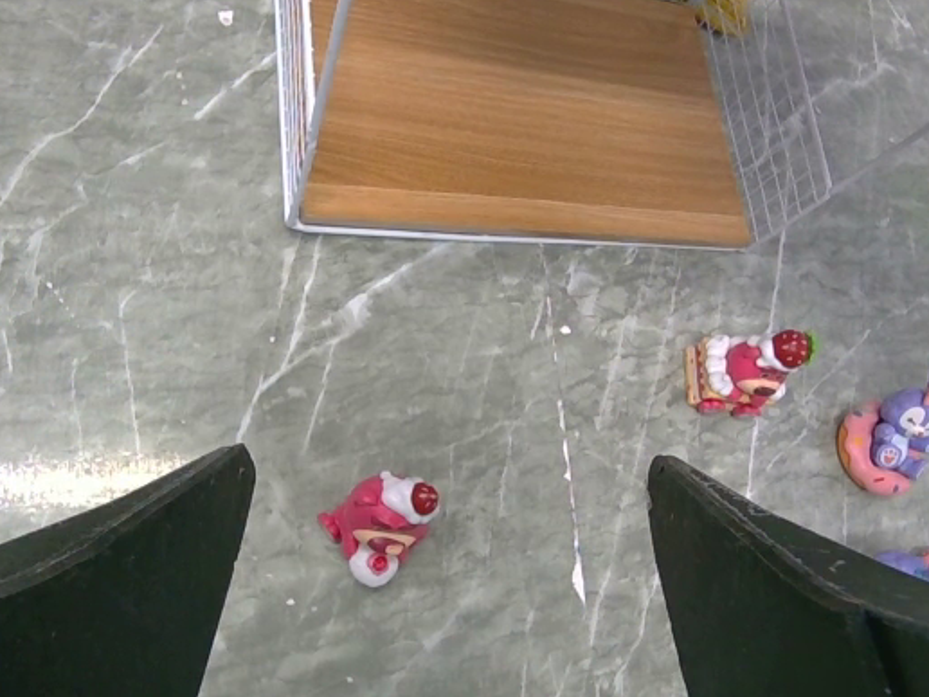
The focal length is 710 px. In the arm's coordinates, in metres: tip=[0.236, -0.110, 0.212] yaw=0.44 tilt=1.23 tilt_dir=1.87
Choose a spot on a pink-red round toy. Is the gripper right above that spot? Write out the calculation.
Pink-red round toy: pixel (382, 519)
Spot straight below the gripper: (305, 550)
Error right in the picture ≈ 0.023 m
Error up in the picture ≈ 0.009 m
Picture right, in the arm's axes = (cos(yaw), sin(yaw)) = (cos(0.44), sin(0.44)) = (0.905, 0.426)
Picture up, in the arm's axes = (-sin(yaw), cos(yaw)) = (-0.426, 0.905)
Move = error right × picture right + error up × picture up = 0.023 × (0.905, 0.426) + 0.009 × (-0.426, 0.905) = (0.017, 0.018) m
Target = tip + move = (0.236, -0.110) + (0.017, 0.018) = (0.253, -0.092) m
Distance to move = √(0.017² + 0.018²) = 0.025 m
Lined up (within 0.02 m)? 0.025 ≥ 0.02, so no
